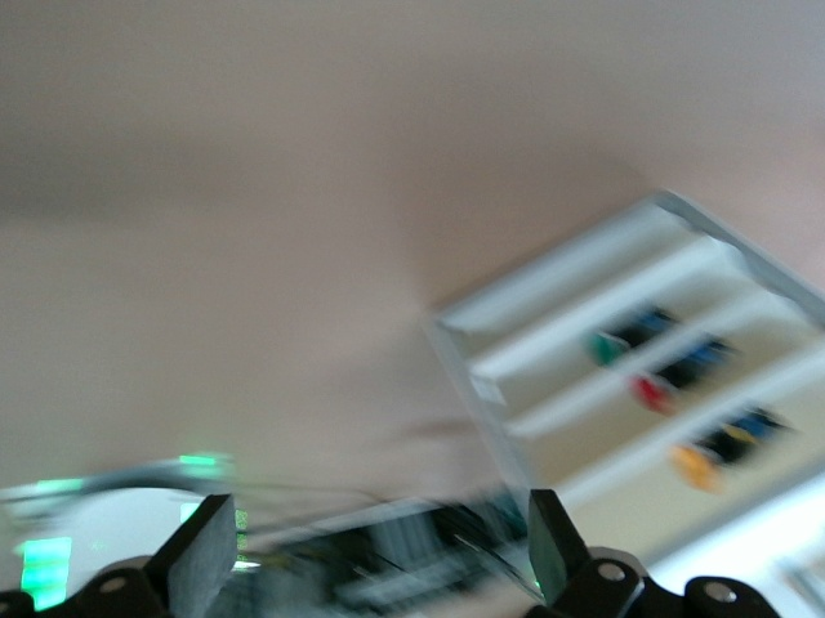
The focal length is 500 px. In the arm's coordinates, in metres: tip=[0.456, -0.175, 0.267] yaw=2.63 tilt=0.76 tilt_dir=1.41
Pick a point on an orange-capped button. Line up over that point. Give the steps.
Orange-capped button: at (696, 465)
Where the gripper would land: (279, 142)
Offset right in the image ≈ 0.246 m
Offset up in the image ≈ -0.192 m
Image right, in the arm's axes = (cos(yaw), sin(yaw)) = (cos(2.63), sin(2.63)) = (-0.872, 0.490)
Image up, in the arm's axes = (-sin(yaw), cos(yaw)) = (-0.490, -0.872)
Move = offset right × image right + offset up × image up = 0.246 × (-0.872, 0.490) + (-0.192) × (-0.490, -0.872) = (-0.120, 0.288) m
Goal = tip + move = (0.456, -0.175) + (-0.120, 0.288) = (0.336, 0.113) m
Distance to move = √((-0.120)² + 0.288²) = 0.312 m
Lined up to begin with (within 0.02 m)? 0.312 ≥ 0.02, so no
